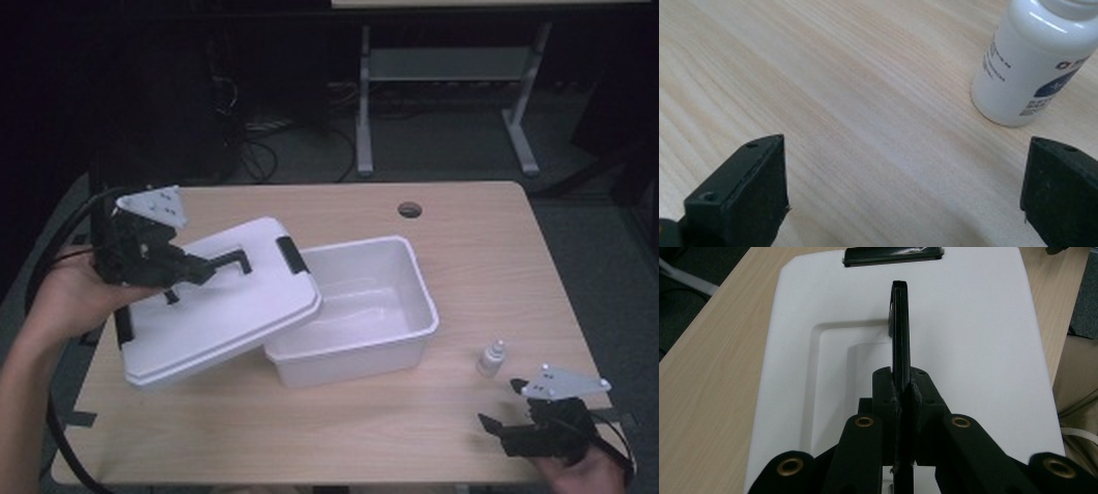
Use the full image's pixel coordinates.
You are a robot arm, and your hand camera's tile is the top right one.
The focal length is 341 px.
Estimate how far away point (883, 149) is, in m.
0.14
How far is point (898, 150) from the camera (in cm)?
13.6
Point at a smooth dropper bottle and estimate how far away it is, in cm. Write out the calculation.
Location: (1047, 39)
Edges: (1010, 2), (1096, 47)
Size in pixels = √((1096 - 1010)² + (47 - 2)²) = 97 px
Physical size ≈ 2.9 cm
Depth = focal length × physical size / size in pixels = 341 × 2.9 / 97 = 10.2 cm
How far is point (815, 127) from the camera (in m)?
0.14
